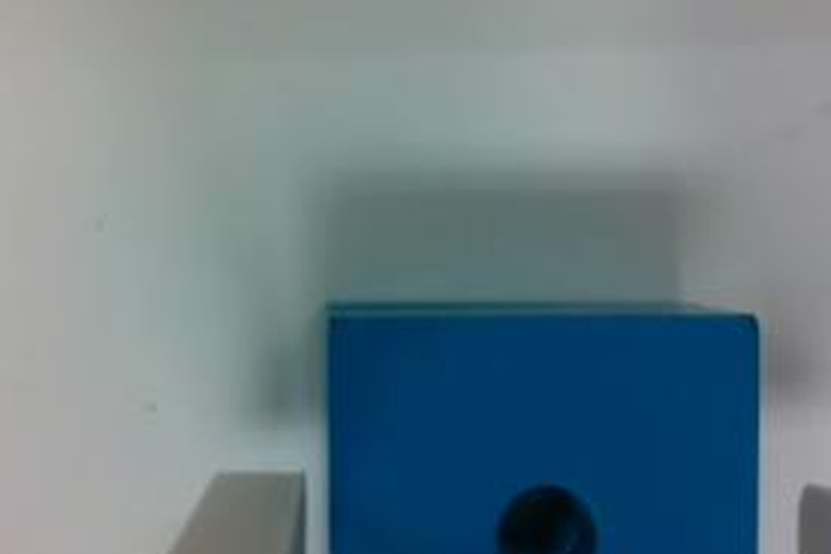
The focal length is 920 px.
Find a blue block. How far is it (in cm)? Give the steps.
Location: (546, 465)
Endpoints: (332, 463), (757, 463)
Size in the image = 757 − 332 = 425 px
True size ≈ 6.1 cm
Distance from the camera = focal length × true size / size in the image = 920 × 6.1 / 425 = 13.2 cm
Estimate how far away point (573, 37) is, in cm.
17.1
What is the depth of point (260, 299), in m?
0.17
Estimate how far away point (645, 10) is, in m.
0.17
